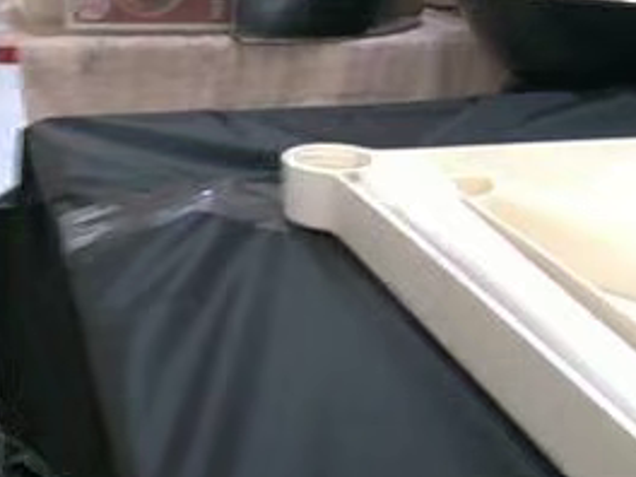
What's the range from the camera to the surface at <538, 201>?
[1] 427.9 centimetres
[2] 213.0 centimetres
[3] 106.0 centimetres
[4] 52.8 centimetres
[4] 52.8 centimetres
what depth is the surface at <189, 39> at
[1] 231.6 centimetres
[2] 112.0 centimetres
[3] 479.0 centimetres
[4] 54.2 centimetres
[2] 112.0 centimetres
Is the separation between the surface at <92, 13> and the camera under 200 centimetres?
[1] No
[2] Yes
[2] Yes
Which is closer: the surface at <444, 287>, the surface at <316, 463>?
[1] the surface at <444, 287>
[2] the surface at <316, 463>
[2] the surface at <316, 463>
